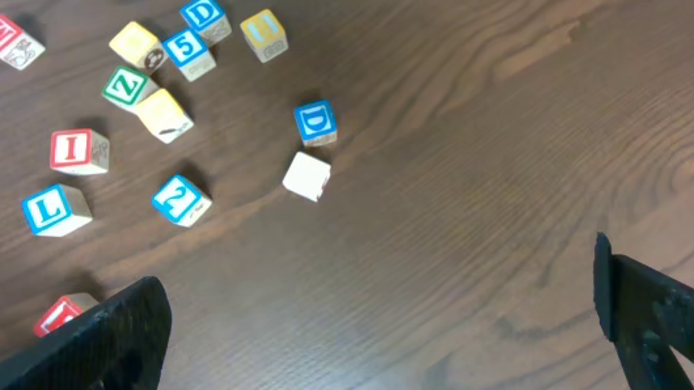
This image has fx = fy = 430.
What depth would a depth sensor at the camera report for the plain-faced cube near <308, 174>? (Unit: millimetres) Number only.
357
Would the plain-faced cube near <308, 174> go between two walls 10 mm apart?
no
